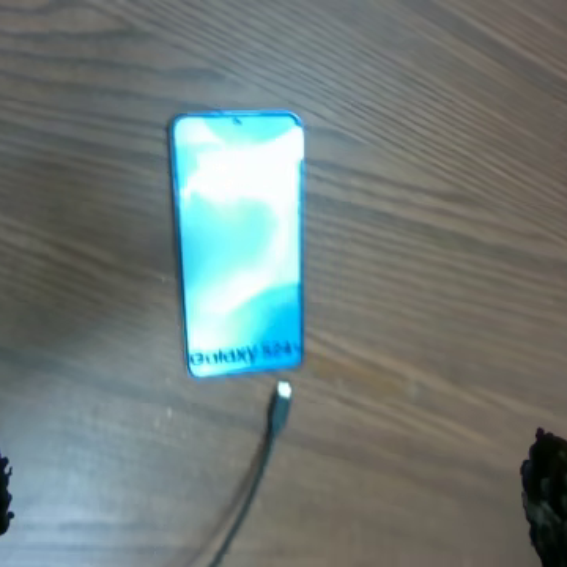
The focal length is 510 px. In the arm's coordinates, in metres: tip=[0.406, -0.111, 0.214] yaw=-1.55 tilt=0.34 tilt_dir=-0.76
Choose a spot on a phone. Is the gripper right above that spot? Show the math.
Phone: pixel (235, 147)
Going straight down, the gripper lands at: (159, 263)
Offset right in the image ≈ 0.043 m
Offset up in the image ≈ 0.066 m
Image right, in the arm's axes = (cos(yaw), sin(yaw)) = (cos(-1.55), sin(-1.55)) = (0.021, -1.000)
Image up, in the arm's axes = (-sin(yaw), cos(yaw)) = (1.000, 0.021)
Move = offset right × image right + offset up × image up = 0.043 × (0.021, -1.000) + 0.066 × (1.000, 0.021) = (0.067, -0.042) m
Goal = tip + move = (0.406, -0.111) + (0.067, -0.042) = (0.473, -0.153) m
Distance to move = √(0.067² + (-0.042)²) = 0.079 m
Lined up (within 0.02 m)? 0.079 ≥ 0.02, so no
